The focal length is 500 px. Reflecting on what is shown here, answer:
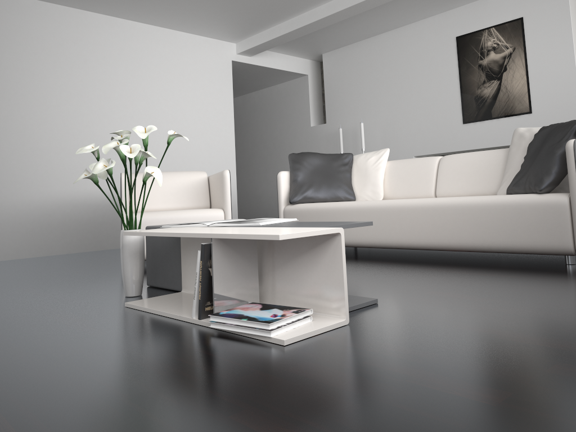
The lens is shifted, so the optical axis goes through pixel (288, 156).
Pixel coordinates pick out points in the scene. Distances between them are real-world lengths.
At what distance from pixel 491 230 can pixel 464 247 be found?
204mm

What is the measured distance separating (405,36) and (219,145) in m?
2.67

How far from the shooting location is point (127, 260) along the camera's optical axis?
231 cm

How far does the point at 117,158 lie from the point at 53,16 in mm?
1556

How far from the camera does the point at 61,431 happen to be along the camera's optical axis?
0.93m

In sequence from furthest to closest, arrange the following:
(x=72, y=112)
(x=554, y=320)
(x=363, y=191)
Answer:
(x=72, y=112), (x=363, y=191), (x=554, y=320)

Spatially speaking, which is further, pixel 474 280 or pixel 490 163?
pixel 490 163

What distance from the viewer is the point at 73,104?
5018 mm

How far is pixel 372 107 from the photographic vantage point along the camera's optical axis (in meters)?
6.49

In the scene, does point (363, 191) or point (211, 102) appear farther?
point (211, 102)

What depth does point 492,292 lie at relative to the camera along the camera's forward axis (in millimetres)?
2008

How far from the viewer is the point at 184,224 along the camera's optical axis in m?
2.29

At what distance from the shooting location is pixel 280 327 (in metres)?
1.49

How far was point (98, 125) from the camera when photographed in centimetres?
517

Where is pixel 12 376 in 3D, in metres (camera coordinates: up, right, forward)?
(-0.56, -0.71, 1.27)

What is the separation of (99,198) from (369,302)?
3.93 meters

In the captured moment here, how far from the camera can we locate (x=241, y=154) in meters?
8.56

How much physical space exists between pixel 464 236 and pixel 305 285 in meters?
1.56

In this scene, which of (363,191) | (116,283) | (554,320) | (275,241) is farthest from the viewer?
(363,191)

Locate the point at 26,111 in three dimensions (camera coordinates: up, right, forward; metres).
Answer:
(0.43, -2.49, 4.71)

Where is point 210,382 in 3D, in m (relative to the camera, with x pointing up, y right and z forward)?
(-0.53, -0.18, 1.16)

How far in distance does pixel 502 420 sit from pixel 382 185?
10.2 feet

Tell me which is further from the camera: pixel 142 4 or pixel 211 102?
pixel 211 102
